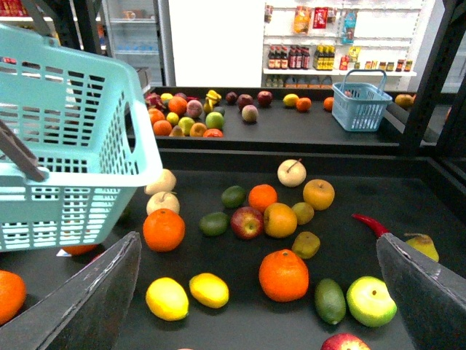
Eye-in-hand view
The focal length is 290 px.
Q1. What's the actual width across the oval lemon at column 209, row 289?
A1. 5.6 cm.

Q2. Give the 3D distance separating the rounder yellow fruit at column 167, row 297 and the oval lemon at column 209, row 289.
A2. 7.8 cm.

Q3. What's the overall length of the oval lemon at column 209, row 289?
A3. 8.4 cm.

